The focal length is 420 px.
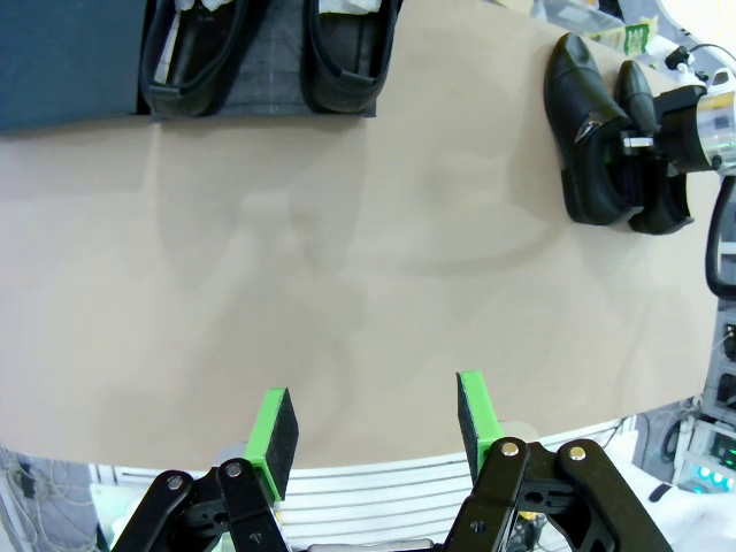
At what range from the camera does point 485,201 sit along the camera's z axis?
18.82 inches

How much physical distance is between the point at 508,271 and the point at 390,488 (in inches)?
15.80

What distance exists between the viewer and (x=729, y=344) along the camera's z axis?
1747 mm

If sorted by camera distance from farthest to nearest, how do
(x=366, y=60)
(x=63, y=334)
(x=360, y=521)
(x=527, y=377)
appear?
(x=360, y=521) > (x=527, y=377) > (x=63, y=334) > (x=366, y=60)

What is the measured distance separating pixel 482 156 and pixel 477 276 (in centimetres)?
14.4

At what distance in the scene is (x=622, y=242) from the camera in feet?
1.769

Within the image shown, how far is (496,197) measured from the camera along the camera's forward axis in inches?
18.95

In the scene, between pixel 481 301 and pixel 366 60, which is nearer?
pixel 366 60

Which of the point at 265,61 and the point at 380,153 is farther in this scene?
the point at 380,153

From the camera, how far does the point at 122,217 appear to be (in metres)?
0.383

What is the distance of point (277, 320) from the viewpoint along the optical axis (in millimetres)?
432

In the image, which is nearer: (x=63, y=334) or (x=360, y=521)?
(x=63, y=334)

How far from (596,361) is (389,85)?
1.542 feet

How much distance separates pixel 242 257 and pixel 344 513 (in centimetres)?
46.1

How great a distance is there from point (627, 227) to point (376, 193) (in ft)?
1.273

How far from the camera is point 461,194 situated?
470 mm

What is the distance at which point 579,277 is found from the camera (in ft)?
1.713

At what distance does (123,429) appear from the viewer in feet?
1.303

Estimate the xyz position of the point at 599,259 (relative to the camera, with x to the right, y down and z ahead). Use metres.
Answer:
(0.323, -0.034, 0.530)

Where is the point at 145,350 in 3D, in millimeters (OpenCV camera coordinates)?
(-241, 72, 400)

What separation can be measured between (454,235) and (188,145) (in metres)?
0.311

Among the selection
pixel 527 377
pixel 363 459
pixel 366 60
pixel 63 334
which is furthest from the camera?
pixel 527 377

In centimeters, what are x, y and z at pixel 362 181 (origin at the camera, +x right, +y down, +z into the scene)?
(-0.9, -11.0, 44.2)
